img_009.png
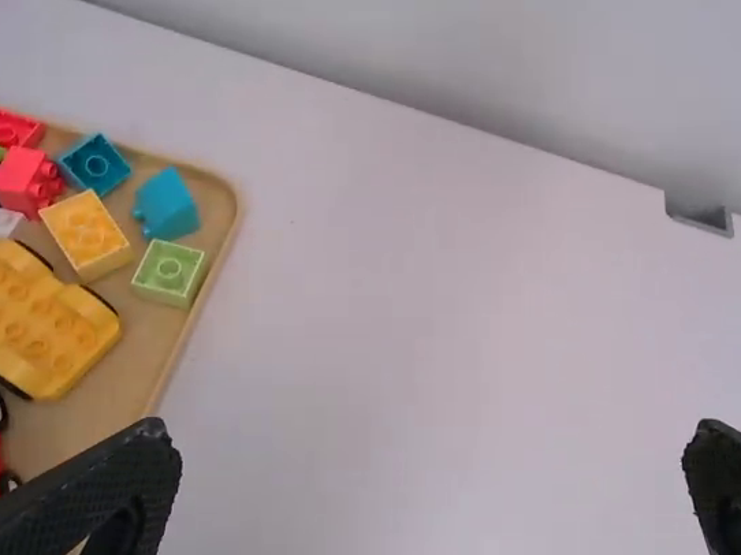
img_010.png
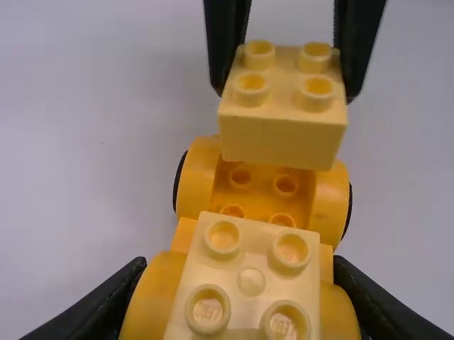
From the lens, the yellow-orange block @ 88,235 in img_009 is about 12.4 inches away.
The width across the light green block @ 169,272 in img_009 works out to 1.5 inches.
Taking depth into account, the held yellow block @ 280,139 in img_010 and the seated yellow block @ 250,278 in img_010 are 1.4 inches apart.
